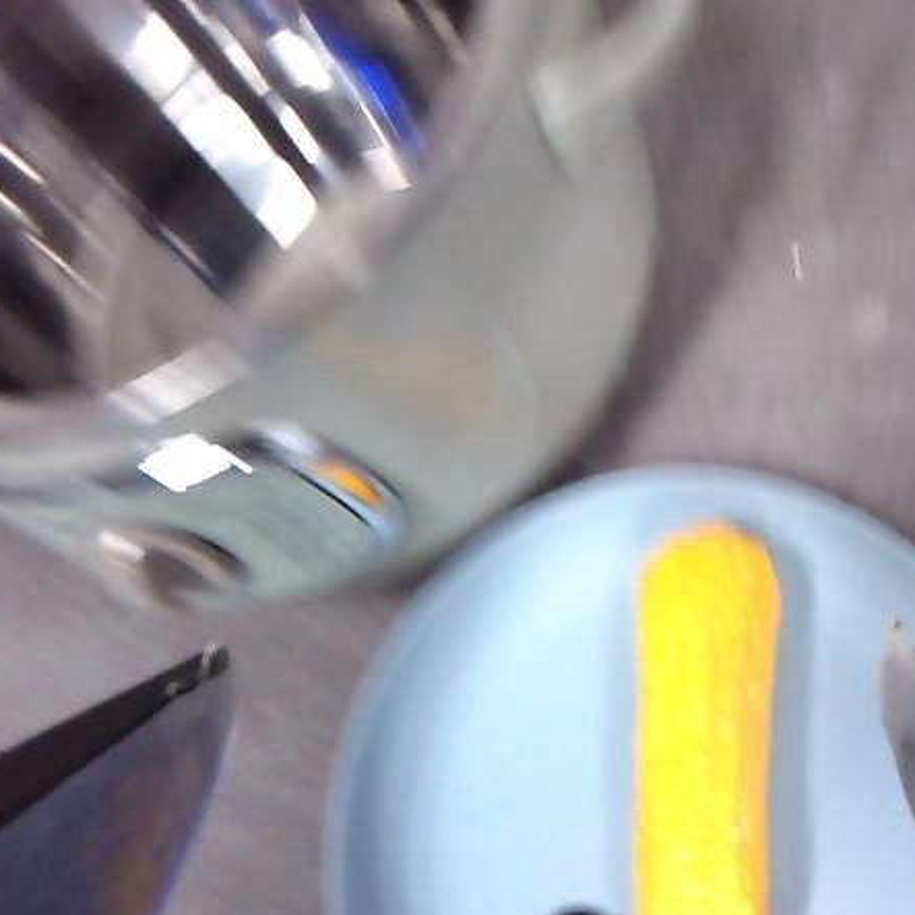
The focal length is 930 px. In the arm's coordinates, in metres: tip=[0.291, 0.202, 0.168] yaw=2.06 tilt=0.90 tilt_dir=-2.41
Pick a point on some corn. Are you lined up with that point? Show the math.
Corn: at (707, 597)
Where the gripper would land, going straight down: (697, 812)
Error right in the picture ~ 0.008 m
Error up in the picture ~ 0.055 m
Picture right, in the arm's axes = (cos(yaw), sin(yaw)) = (cos(2.06), sin(2.06)) = (-0.470, 0.883)
Picture up, in the arm's axes = (-sin(yaw), cos(yaw)) = (-0.883, -0.470)
Move = error right * picture right + error up * picture up = 0.008 * (-0.470, 0.883) + 0.055 * (-0.883, -0.470) = (-0.052, -0.019) m
Goal = tip + move = (0.291, 0.202) + (-0.052, -0.019) = (0.239, 0.183) m
Length of the move = sqrt((-0.052)**2 + (-0.019)**2) = 0.055 m
Lined up (within 0.02 m)? 0.055 >= 0.02, so no
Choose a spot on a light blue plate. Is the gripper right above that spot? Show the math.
Light blue plate: at (478, 821)
Where the gripper would land, going straight down: (697, 812)
Error right in the picture ~ -0.071 m
Error up in the picture ~ 0.006 m
Picture right, in the arm's axes = (cos(yaw), sin(yaw)) = (cos(2.06), sin(2.06)) = (-0.470, 0.883)
Picture up, in the arm's axes = (-sin(yaw), cos(yaw)) = (-0.883, -0.470)
Move = error right * picture right + error up * picture up = -0.071 * (-0.470, 0.883) + 0.006 * (-0.883, -0.470) = (0.028, -0.066) m
Goal = tip + move = (0.291, 0.202) + (0.028, -0.066) = (0.319, 0.136) m
Length of the move = sqrt(0.028**2 + (-0.066)**2) = 0.072 m
Lined up (within 0.02 m)? 0.072 >= 0.02, so no
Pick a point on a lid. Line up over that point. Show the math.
Lid: at (143, 184)
Where the gripper would land, going straight down: (697, 812)
Error right in the picture ~ -0.185 m
Error up in the picture ~ 0.223 m
Picture right, in the arm's axes = (cos(yaw), sin(yaw)) = (cos(2.06), sin(2.06)) = (-0.470, 0.883)
Picture up, in the arm's axes = (-sin(yaw), cos(yaw)) = (-0.883, -0.470)
Move = error right * picture right + error up * picture up = -0.185 * (-0.470, 0.883) + 0.223 * (-0.883, -0.470) = (-0.110, -0.268) m
Goal = tip + move = (0.291, 0.202) + (-0.110, -0.268) = (0.181, -0.066) m
Length of the move = sqrt((-0.110)**2 + (-0.268)**2) = 0.290 m
Lined up before the move (within 0.02 m)? 0.290 >= 0.02, so no
